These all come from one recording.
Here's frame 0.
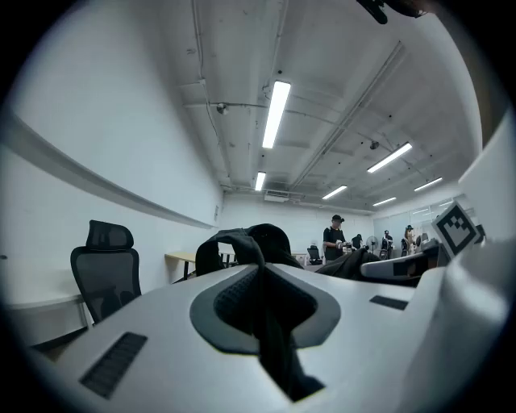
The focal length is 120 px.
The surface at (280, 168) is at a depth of 368 cm.
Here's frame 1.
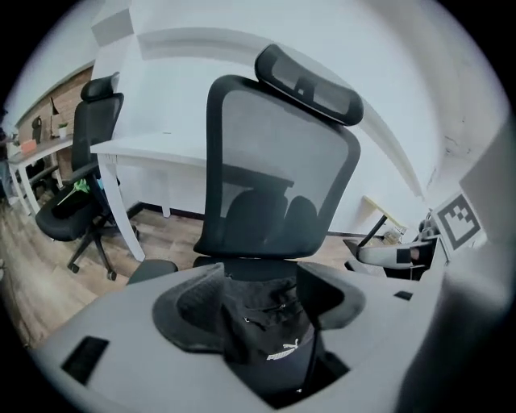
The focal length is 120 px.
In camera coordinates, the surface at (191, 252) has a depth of 78 cm.
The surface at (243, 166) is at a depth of 31 cm.
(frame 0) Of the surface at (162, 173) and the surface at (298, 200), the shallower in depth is the surface at (162, 173).
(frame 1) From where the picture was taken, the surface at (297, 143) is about 33 cm away.
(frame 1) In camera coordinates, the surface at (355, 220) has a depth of 147 cm.
